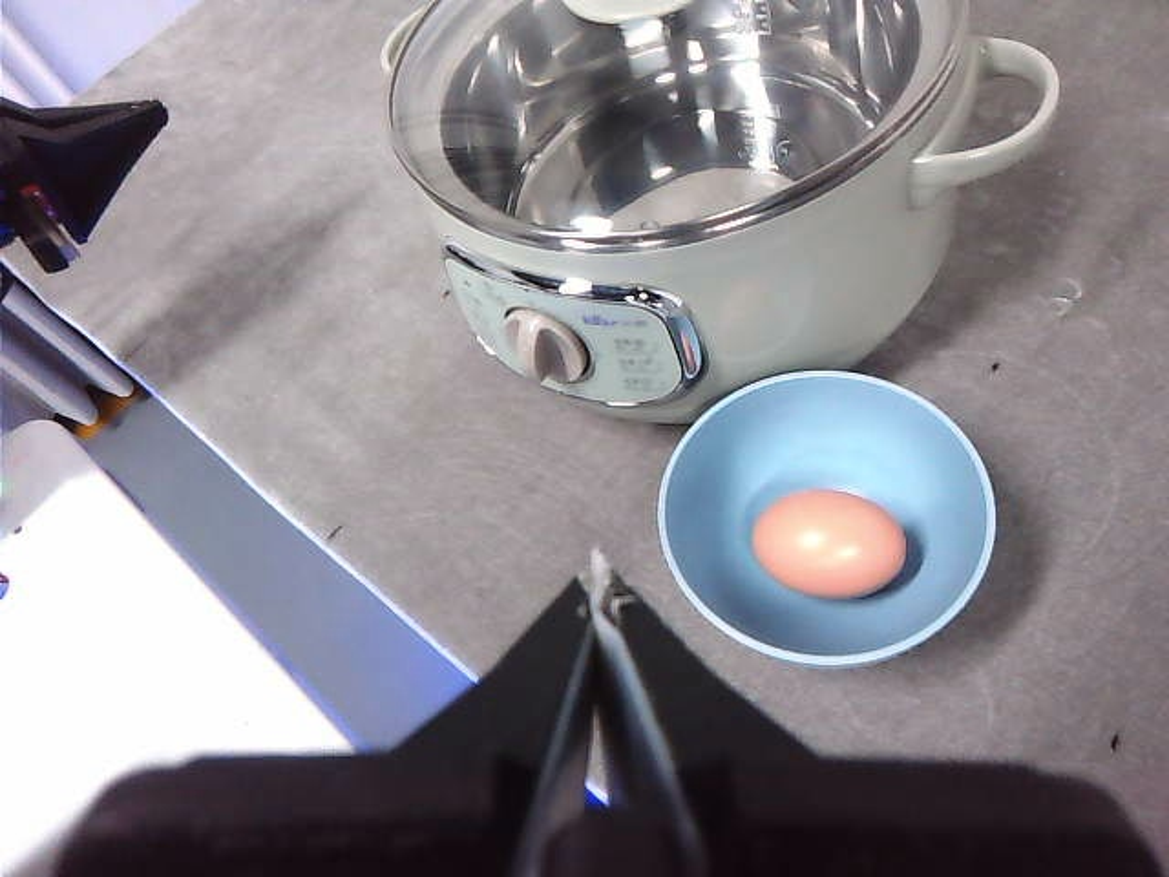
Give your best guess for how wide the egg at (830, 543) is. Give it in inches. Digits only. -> 2.4
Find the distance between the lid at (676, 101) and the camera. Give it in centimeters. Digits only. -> 44.9
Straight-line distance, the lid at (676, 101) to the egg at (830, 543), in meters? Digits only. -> 0.263
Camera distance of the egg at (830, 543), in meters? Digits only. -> 0.320
